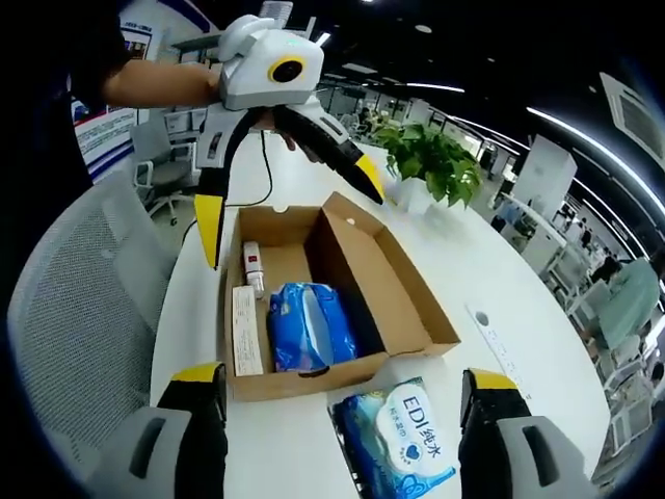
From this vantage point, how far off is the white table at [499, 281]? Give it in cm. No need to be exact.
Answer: 53cm
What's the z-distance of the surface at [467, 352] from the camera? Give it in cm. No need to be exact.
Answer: 32cm
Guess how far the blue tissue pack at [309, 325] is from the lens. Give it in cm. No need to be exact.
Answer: 24cm
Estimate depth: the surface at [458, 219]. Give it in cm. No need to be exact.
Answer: 80cm
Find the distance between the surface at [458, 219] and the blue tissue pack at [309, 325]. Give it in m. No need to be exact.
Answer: 0.81m
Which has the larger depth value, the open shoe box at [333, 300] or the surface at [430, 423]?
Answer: the open shoe box at [333, 300]
